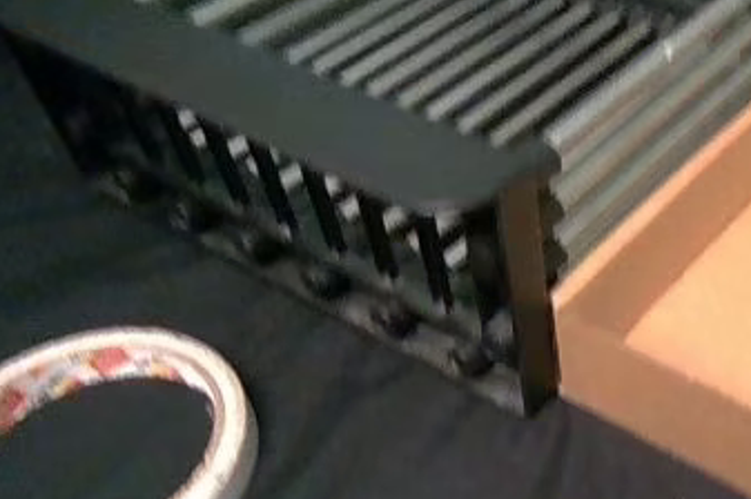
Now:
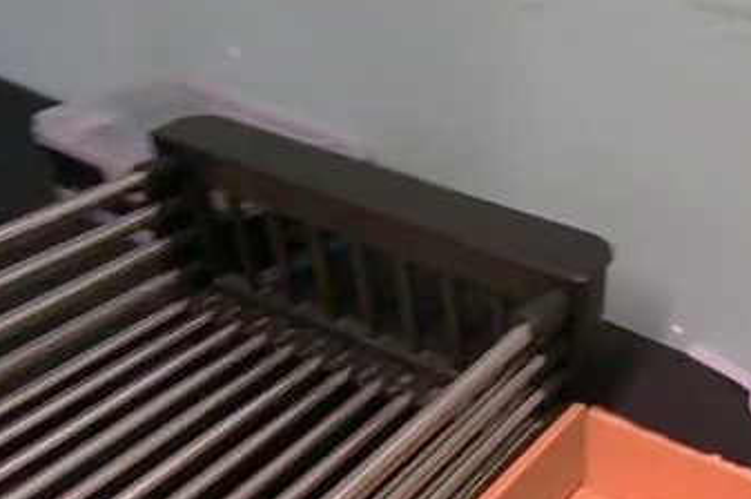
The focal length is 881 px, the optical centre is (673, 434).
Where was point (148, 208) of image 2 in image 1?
out of view
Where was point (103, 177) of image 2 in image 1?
out of view
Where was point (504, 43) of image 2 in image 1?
out of view
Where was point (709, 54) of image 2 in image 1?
out of view
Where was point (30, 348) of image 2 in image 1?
out of view
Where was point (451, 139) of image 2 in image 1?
out of view
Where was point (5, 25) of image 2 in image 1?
out of view
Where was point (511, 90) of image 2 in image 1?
out of view
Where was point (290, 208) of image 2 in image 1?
out of view
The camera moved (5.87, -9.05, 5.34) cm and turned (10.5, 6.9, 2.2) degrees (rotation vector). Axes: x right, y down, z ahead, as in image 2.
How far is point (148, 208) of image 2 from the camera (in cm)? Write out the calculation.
Same point in image 1: out of view, so can't triangulate
Depth: about 36.8 cm
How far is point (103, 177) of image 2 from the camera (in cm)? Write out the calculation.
Same point in image 1: out of view, so can't triangulate
Depth: about 44.9 cm
